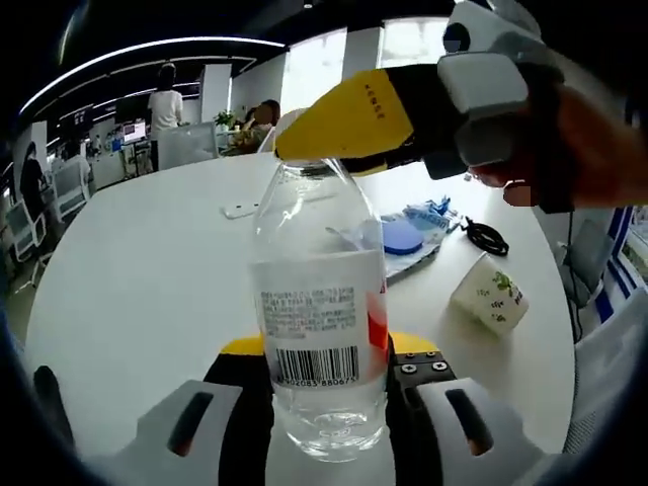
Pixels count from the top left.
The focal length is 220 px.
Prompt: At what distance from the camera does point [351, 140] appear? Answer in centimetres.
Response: 7 centimetres

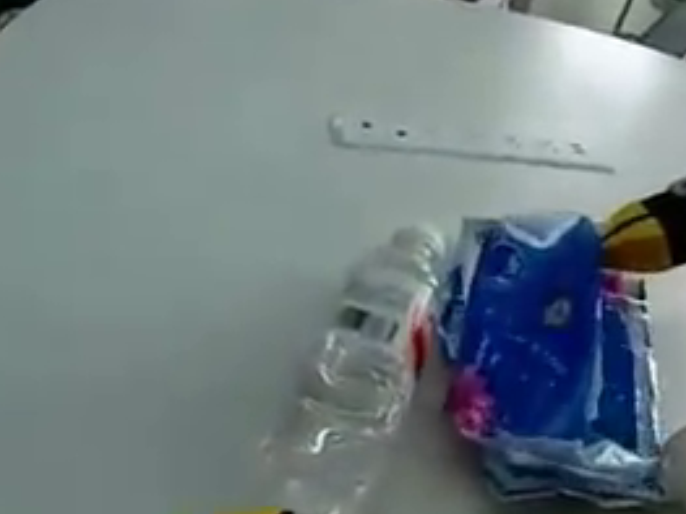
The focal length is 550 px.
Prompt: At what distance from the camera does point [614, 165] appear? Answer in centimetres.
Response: 53 centimetres

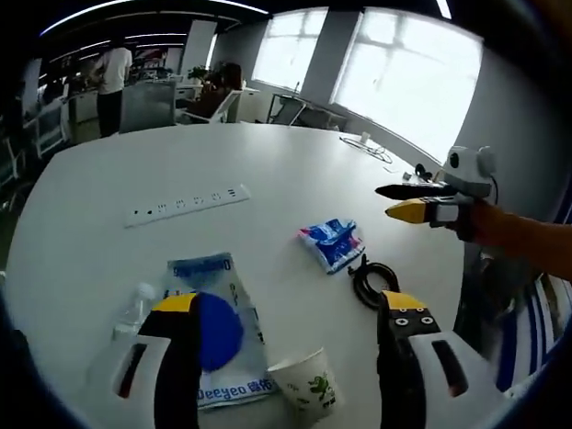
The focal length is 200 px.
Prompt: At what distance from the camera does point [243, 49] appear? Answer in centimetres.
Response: 359 centimetres

